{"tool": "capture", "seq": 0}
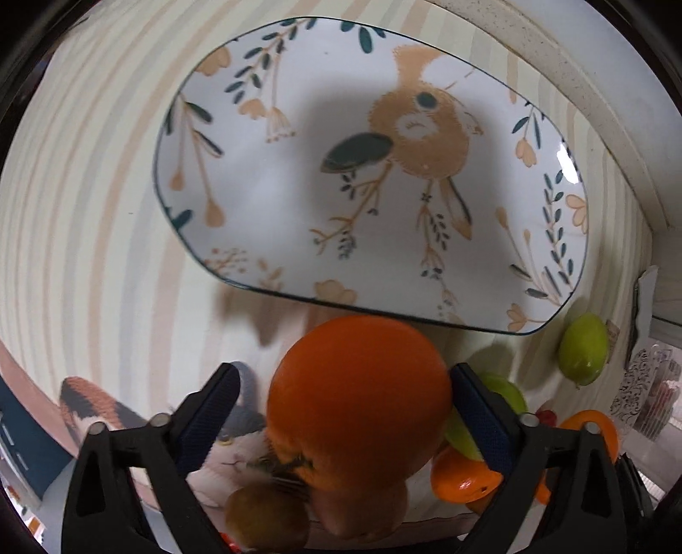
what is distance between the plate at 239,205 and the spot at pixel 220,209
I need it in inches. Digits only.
0.4
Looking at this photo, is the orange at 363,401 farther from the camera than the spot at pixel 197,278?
No.
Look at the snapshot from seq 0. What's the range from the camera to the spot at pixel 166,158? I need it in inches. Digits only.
3.6
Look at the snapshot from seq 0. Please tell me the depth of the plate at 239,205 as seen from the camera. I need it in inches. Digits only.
4.5
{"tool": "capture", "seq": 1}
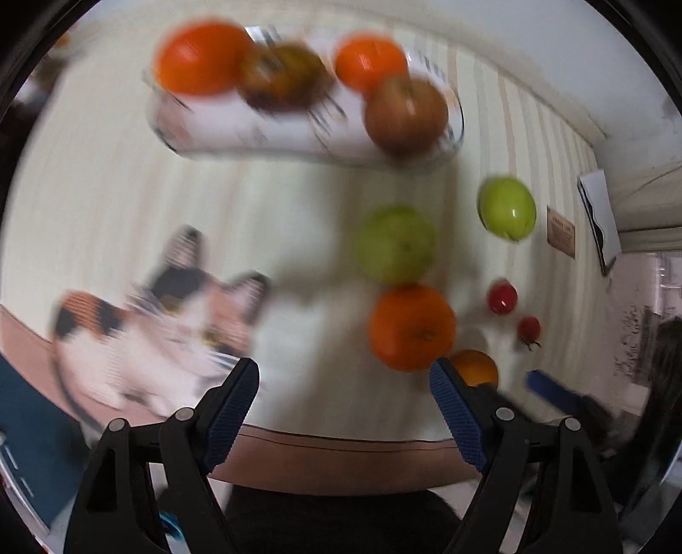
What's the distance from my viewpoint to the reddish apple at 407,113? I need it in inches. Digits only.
5.1
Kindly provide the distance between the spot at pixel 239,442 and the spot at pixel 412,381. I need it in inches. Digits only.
6.1
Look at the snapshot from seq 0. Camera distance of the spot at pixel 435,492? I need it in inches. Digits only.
5.6
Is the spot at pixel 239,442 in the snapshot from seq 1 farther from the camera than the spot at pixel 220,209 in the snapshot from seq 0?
Yes.
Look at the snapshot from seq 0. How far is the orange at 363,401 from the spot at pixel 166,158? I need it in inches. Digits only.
5.2
